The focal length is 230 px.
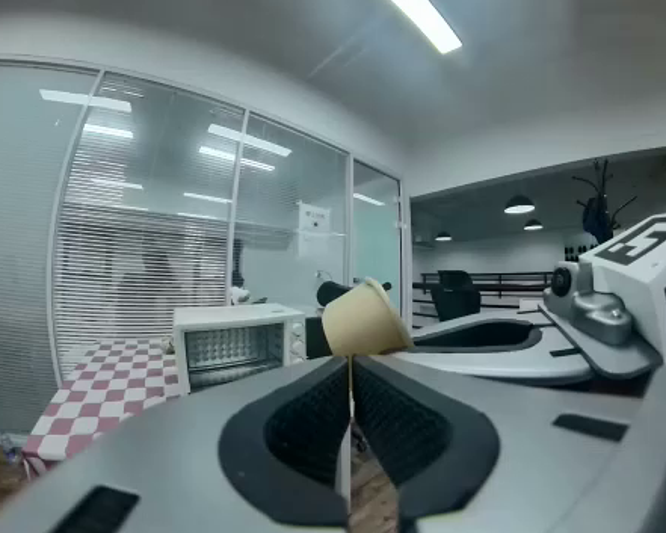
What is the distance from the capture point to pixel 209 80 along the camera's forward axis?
1.21 m

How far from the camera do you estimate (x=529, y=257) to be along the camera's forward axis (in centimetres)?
476.6

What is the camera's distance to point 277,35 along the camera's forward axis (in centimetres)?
132.4

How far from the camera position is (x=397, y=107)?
2.27m

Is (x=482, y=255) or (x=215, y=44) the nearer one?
(x=215, y=44)

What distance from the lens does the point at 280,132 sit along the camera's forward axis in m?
1.60

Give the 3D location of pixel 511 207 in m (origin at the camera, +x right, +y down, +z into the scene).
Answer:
(2.765, -0.854, 2.882)

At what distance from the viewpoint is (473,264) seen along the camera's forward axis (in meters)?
5.80

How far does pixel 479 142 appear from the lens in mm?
1972

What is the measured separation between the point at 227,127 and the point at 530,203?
3.98 meters

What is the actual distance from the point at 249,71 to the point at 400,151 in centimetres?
198.1

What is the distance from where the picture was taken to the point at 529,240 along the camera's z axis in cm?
475.3

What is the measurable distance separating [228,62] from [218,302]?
1.79 metres

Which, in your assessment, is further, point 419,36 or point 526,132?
point 526,132

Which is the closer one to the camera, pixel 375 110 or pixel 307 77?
pixel 307 77

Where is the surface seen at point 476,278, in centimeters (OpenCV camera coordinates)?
(398.4, 41.5, 572.4)

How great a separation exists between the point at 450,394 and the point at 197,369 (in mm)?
941

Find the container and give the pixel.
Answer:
(363,322)

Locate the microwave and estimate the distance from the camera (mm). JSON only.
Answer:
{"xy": [234, 345], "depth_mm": 867}
